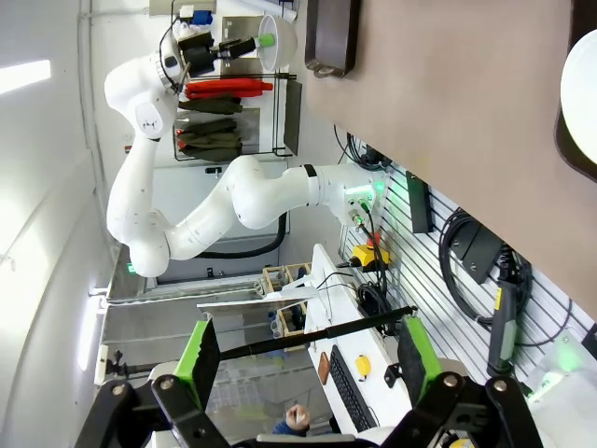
How much more depth does the spot at pixel (55, 340) have than the spot at pixel (381, 199)? In mm, please. Use a full sentence.
With the spot at pixel (381, 199) set to zero depth, the spot at pixel (55, 340) sits at 1436 mm.

Compute the depth of the spot at pixel (298, 239) in camera coordinates. In mm, please. Use a full sentence.
Seen from the camera, the spot at pixel (298, 239) lies at a depth of 4502 mm.

Depth to the spot at pixel (578, 332), please. In mm, please. Use a full sentence.
The range from the camera to the spot at pixel (578, 332) is 361 mm.

